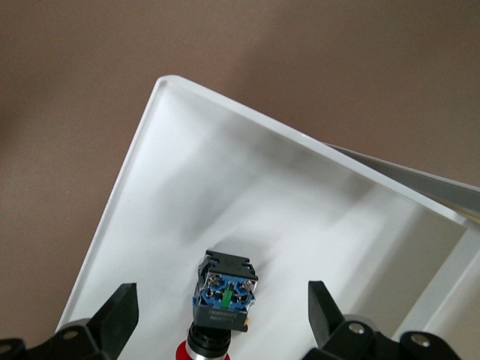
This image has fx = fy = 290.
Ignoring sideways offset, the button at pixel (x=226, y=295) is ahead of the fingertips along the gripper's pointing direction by 1.6 centimeters.
